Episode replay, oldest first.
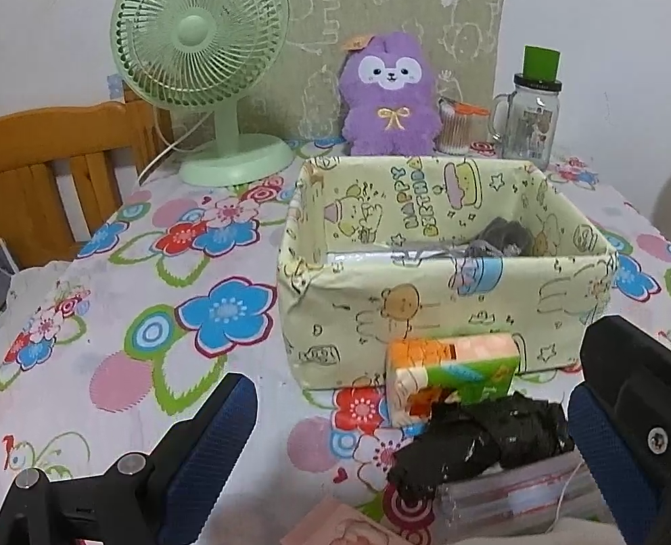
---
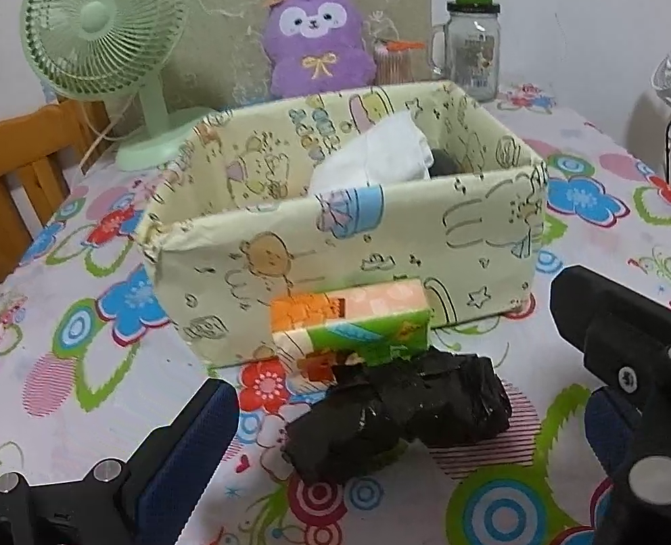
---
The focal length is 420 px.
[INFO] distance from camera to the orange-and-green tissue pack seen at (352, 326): 180 millimeters
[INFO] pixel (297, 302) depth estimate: 190 millimeters
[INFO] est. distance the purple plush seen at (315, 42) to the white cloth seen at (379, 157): 323 millimeters
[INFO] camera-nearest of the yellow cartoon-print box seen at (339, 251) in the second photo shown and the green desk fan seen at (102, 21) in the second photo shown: the yellow cartoon-print box
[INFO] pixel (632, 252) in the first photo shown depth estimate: 372 millimeters
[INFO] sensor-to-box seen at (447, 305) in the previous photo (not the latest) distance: 213 millimeters
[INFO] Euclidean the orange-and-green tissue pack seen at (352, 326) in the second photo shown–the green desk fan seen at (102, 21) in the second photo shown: 415 millimeters
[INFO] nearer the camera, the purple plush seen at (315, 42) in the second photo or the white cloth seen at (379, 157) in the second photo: the white cloth
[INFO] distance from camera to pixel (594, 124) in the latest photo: 675 millimeters
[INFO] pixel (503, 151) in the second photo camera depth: 204 millimeters
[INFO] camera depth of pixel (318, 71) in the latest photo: 482 millimeters
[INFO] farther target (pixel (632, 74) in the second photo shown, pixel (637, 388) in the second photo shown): pixel (632, 74) in the second photo shown
